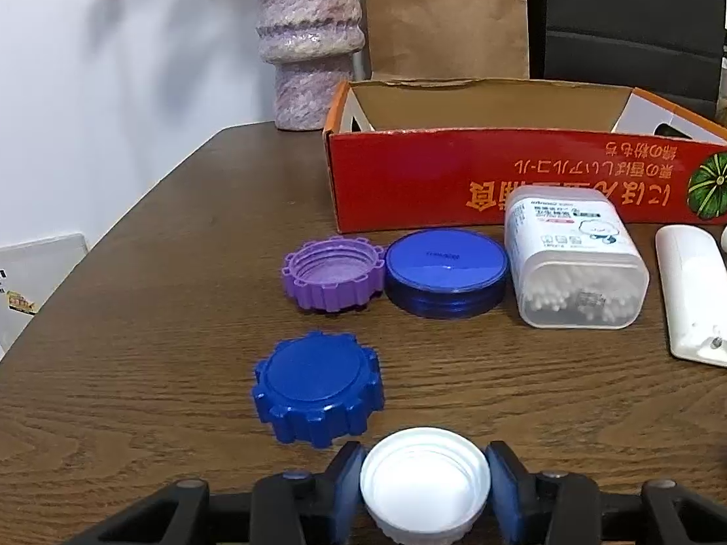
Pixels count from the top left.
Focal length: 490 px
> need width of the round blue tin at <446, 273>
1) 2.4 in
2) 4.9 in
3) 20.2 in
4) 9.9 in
1
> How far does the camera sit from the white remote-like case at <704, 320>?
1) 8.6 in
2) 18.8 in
1
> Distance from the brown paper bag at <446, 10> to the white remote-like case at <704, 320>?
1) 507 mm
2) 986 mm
1
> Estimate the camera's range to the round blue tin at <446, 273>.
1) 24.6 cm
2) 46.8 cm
1
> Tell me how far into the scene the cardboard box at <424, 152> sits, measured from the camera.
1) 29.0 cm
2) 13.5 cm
1
